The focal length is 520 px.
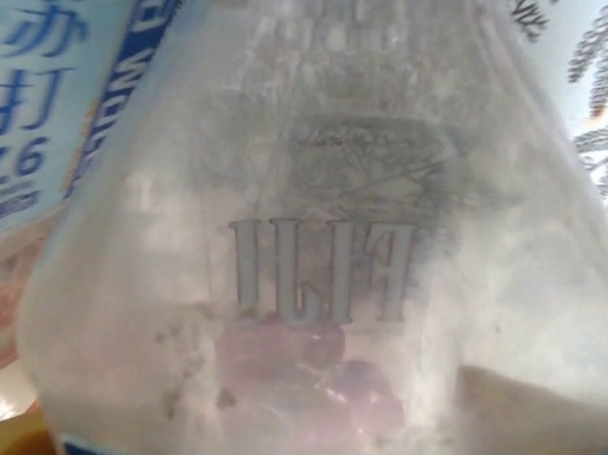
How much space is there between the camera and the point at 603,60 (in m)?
0.089

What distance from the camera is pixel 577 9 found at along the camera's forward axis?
0.086 meters

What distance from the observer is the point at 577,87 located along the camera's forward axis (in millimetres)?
92

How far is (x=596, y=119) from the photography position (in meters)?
0.094

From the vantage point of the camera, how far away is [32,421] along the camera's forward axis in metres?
0.076

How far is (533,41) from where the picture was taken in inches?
3.59
